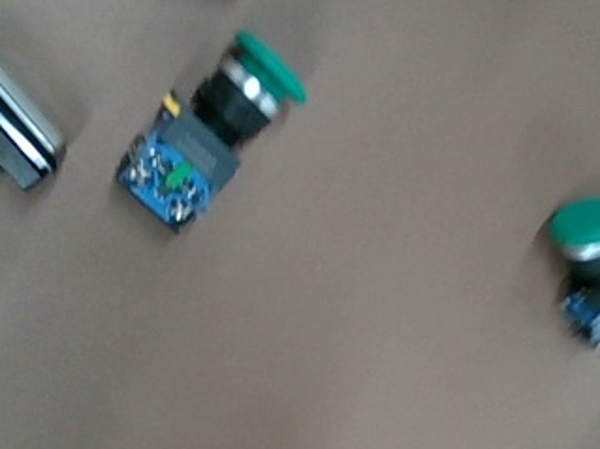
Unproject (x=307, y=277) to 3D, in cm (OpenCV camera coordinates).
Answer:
(0.4, 2.6, 34.8)

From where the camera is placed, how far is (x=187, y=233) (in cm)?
32.6

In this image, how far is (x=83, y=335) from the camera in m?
0.323

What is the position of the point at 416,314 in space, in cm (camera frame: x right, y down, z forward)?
(6.0, 4.7, 36.9)

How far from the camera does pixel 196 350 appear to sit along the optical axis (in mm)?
340

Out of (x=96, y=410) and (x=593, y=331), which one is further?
(x=593, y=331)

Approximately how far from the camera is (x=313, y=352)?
1.173 feet

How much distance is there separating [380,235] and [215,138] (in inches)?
4.04

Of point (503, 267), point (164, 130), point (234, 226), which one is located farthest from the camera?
point (503, 267)

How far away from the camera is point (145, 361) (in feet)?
1.096

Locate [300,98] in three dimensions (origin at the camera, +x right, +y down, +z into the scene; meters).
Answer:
(0.000, -0.049, 0.297)

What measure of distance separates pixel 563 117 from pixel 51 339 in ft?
0.873

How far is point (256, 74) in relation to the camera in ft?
0.954

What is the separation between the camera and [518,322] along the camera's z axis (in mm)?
388

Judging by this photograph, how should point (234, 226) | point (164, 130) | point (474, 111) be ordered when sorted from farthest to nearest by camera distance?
point (474, 111)
point (234, 226)
point (164, 130)

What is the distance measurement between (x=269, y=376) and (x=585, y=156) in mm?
197

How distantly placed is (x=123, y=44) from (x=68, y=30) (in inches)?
0.82

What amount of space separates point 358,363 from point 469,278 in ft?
0.237

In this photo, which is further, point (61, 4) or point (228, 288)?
point (228, 288)

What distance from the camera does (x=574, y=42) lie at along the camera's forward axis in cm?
35.9

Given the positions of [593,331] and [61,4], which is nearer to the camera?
[61,4]

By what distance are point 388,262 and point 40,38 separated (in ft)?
0.596

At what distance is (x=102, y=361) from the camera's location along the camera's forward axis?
0.328 metres
